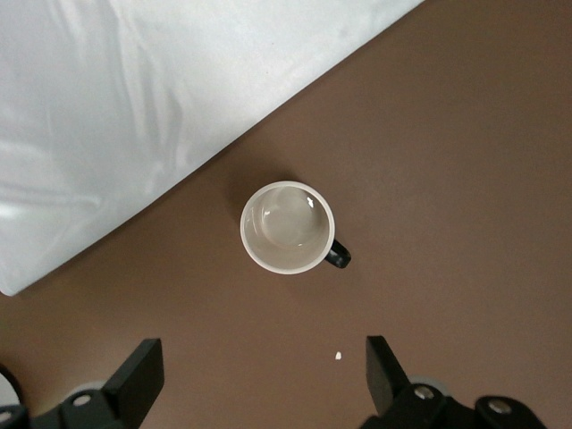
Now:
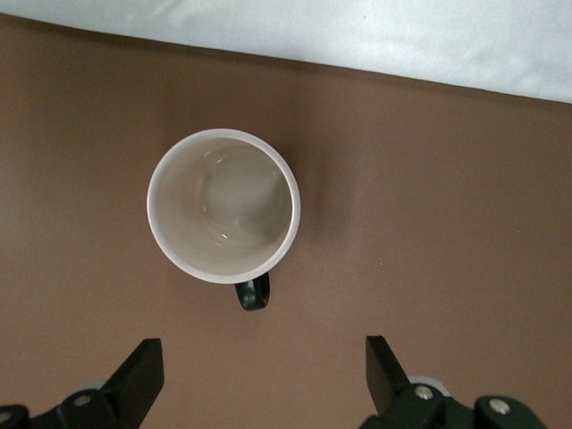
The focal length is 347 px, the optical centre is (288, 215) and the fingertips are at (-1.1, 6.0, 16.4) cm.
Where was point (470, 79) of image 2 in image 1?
[348, 50]
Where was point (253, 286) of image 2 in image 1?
[334, 252]
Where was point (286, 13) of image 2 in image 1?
[228, 109]
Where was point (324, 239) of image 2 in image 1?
[352, 198]
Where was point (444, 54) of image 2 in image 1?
[322, 51]
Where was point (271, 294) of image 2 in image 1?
[349, 249]
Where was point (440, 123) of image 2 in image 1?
[354, 86]
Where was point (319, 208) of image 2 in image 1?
[333, 187]
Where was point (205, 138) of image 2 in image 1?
[248, 206]
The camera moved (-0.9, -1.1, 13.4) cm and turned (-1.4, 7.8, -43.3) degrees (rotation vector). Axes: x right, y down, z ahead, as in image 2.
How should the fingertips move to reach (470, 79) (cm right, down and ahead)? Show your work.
Same point in image 1: (348, 50)
Lens distortion: small
With the camera's turn undone = (348, 50) rotated by (1.4, -7.8, 43.3) degrees = (402, 114)
Parallax in x = 402 - 470 = -68 px
Pixels from centre = 402 - 288 = 114 px
Depth = (focal length · move right - pixels from centre · move ahead) / parallax = (347 · (-0.9) - 114 · 13.4) / (-68) = (-312.3 - 1527.6) / (-68) = -1839.9 / (-68) = 27.1 cm
Right of the camera ≈ 14.4 cm
Down from the camera ≈ -10.8 cm
From the fingertips = (right, down, depth) - fingertips = (14.4, -10.8, 27.1) - (-1.1, 6.0, 16.4) = (15.5, -16.8, 10.7) cm
Between the fingers? no
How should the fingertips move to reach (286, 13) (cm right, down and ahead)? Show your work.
Same point in image 1: (228, 109)
Lens distortion: small
With the camera's turn undone = (228, 109) rotated by (1.4, -7.8, 43.3) degrees = (278, 69)
Parallax in y = 69 - 13 = 56 px
Pixels from centre = 69 - 215 = -146 px
Depth = (focal length · move down - pixels from centre · move ahead) / parallax = (347 · (-1.1) - (-146) · 13.4) / 56 = (-381.7 - (-1956.4)) / 56 = 1574.7 / 56 = 28.1 cm
Right of the camera ≈ -0.1 cm
Down from the camera ≈ -16.5 cm
From the fingertips = (right, down, depth) - fingertips = (-0.1, -16.5, 28.1) - (-1.1, 6.0, 16.4) = (1.0, -22.5, 11.7) cm
Between the fingers? no
